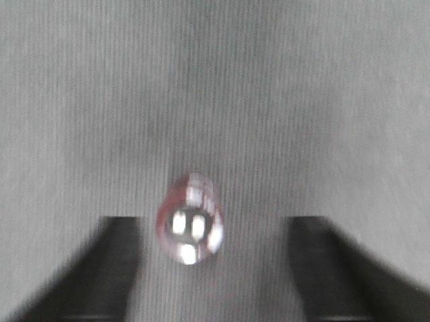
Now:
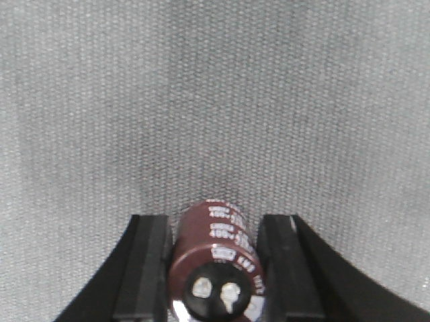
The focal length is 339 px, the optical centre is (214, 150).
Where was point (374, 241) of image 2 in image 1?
[320, 204]
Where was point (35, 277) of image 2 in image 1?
[63, 237]
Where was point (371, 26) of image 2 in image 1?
[308, 48]
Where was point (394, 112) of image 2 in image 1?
[328, 108]
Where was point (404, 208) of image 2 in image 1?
[339, 178]
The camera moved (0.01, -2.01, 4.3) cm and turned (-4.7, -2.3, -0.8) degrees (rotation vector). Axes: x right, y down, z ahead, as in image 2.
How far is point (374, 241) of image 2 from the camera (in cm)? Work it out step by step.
Same point in image 1: (320, 204)
Lens distortion: small
Without the rotation = (320, 204) rotated by (4.7, 2.3, 0.8) degrees = (333, 178)
Shift in y = 178 − 241 = -63 px
Pixels from centre = 178 − 150 = 28 px
Depth = (focal length × move down − pixels from centre × move ahead) / shift = (339 × (-2.01) − 28 × 4.3) / (-63) = (-681.39 − 120.4) / (-63) = -801.79 / (-63) = 12.7 cm
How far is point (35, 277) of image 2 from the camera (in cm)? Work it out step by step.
Same point in image 1: (63, 237)
Lens distortion: small
Without the rotation = (63, 237) rotated by (4.7, 2.3, 0.8) degrees = (80, 205)
Shift in y = 205 − 277 = -72 px
Pixels from centre = 205 − 150 = 55 px
Depth = (focal length × move down − pixels from centre × move ahead) / shift = (339 × (-2.01) − 55 × 4.3) / (-72) = (-681.39 − 236.5) / (-72) = -917.89 / (-72) = 12.7 cm
